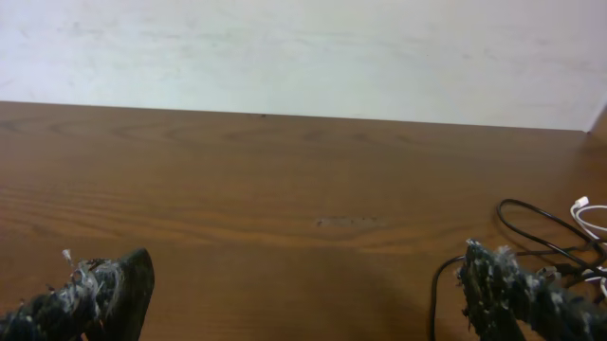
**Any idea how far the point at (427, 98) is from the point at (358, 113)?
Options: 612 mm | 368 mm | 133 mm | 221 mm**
133 mm

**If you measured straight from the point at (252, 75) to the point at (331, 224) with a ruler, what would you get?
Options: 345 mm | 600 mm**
345 mm

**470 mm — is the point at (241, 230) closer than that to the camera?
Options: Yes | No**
Yes

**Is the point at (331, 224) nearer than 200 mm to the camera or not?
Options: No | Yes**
No

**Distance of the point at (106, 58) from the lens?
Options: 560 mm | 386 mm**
560 mm

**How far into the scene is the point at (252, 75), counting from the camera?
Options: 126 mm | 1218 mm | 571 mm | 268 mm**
571 mm

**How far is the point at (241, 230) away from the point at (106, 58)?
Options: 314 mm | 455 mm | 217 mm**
455 mm

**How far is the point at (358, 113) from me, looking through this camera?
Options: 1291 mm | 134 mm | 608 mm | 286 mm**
608 mm

